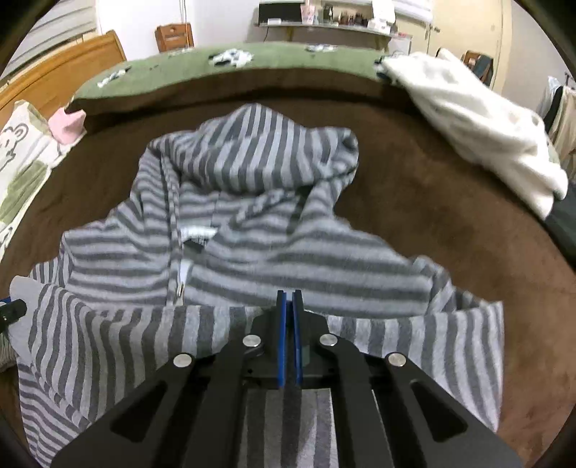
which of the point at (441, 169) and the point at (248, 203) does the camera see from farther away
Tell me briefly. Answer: The point at (441, 169).
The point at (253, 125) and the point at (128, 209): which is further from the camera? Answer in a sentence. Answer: The point at (253, 125) sits farther back.
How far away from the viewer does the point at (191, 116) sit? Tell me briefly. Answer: Maybe 389 mm.
